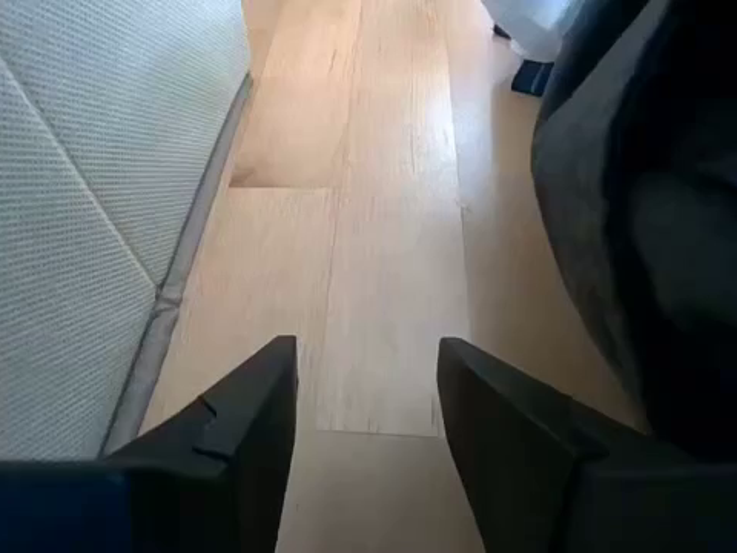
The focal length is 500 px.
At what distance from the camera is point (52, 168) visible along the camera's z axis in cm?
11.3

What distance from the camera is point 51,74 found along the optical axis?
0.11m

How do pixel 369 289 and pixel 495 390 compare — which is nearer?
pixel 495 390

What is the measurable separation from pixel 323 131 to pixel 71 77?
12.4 cm

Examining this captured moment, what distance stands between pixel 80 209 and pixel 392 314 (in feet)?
0.33

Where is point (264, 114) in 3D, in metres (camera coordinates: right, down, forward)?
(-0.051, -0.079, 0.237)

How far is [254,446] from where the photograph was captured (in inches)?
2.57

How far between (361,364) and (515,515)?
3.49 inches

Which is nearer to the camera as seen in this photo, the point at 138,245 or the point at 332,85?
the point at 138,245

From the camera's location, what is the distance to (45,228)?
0.11 meters

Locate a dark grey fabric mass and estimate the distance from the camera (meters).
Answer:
[696,215], 0.082 meters

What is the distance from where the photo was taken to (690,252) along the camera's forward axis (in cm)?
8.1

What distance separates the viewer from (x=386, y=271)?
7.14 inches

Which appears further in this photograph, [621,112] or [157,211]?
[157,211]

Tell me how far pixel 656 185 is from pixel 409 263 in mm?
101

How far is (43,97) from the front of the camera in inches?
4.24

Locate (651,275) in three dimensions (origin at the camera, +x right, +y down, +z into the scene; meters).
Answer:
(0.048, 0.000, 0.088)

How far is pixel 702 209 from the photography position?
82 millimetres
